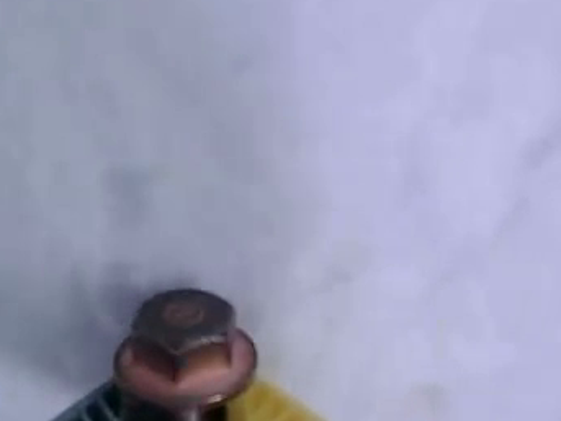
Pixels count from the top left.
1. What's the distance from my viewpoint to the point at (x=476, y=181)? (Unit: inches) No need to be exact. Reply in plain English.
The depth of the point at (x=476, y=181) is 4 in.
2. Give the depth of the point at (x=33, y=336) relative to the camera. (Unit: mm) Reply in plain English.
The point at (x=33, y=336) is at a depth of 114 mm.
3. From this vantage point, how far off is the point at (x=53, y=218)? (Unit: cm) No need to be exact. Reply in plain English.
The point at (x=53, y=218) lies at roughly 11 cm from the camera.
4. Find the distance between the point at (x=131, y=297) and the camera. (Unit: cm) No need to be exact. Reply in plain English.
The z-distance from the camera to the point at (x=131, y=297) is 11 cm.
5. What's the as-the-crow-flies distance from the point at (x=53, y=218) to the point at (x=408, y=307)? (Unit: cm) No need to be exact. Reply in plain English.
The straight-line distance between the point at (x=53, y=218) and the point at (x=408, y=307) is 6 cm.
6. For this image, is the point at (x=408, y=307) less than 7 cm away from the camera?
no
